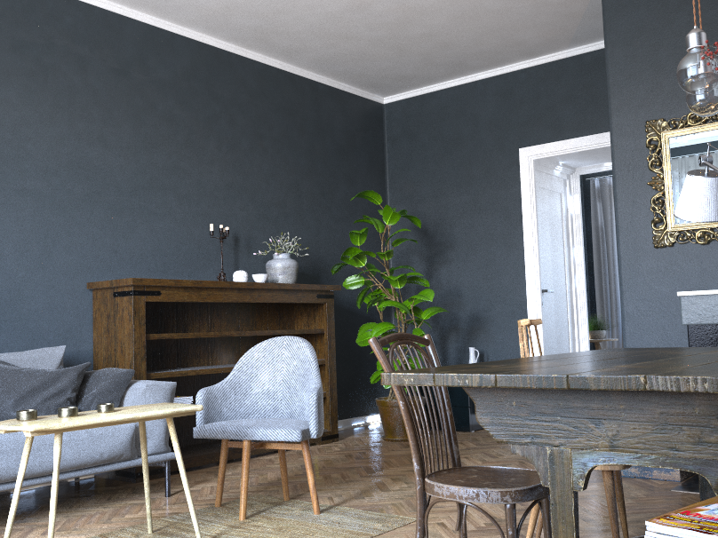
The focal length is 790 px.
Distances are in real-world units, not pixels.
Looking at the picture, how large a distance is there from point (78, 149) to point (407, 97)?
3421 mm

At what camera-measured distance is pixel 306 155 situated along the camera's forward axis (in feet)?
21.3

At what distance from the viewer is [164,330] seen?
5.16 meters

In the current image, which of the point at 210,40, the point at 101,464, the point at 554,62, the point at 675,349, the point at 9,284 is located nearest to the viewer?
the point at 675,349

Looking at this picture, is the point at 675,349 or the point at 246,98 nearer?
the point at 675,349

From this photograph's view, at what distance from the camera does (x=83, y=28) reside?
192 inches

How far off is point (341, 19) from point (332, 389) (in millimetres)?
2678

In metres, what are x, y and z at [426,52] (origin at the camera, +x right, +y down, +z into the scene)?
(0.54, -1.71, 6.26)

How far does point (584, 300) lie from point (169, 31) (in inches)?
167

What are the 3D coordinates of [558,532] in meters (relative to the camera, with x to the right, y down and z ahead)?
(0.46, 0.61, 1.85)

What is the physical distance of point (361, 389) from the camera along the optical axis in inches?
270

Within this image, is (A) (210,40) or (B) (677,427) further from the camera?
(A) (210,40)

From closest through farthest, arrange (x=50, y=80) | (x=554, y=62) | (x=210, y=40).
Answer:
1. (x=50, y=80)
2. (x=210, y=40)
3. (x=554, y=62)

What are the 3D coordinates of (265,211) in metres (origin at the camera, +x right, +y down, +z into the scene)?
(-0.73, -0.44, 6.06)

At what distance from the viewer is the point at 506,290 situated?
6.61 meters

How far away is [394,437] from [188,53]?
124 inches

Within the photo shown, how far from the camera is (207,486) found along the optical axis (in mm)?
4283

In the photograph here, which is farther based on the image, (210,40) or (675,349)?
(210,40)

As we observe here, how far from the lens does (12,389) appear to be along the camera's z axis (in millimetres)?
3726

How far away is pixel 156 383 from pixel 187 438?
4.25 ft

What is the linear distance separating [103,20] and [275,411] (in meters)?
2.84

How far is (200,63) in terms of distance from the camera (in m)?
5.64

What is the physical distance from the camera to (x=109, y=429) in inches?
150
